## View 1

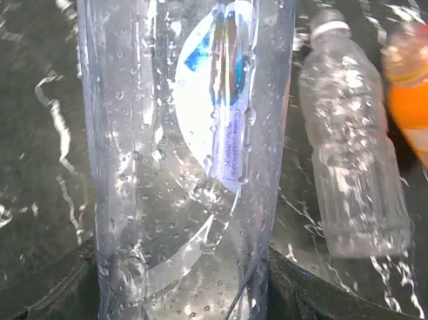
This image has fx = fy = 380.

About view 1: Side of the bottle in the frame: right.
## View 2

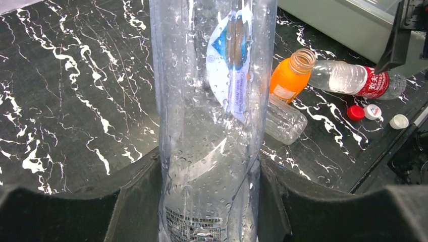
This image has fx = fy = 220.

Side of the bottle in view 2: right.
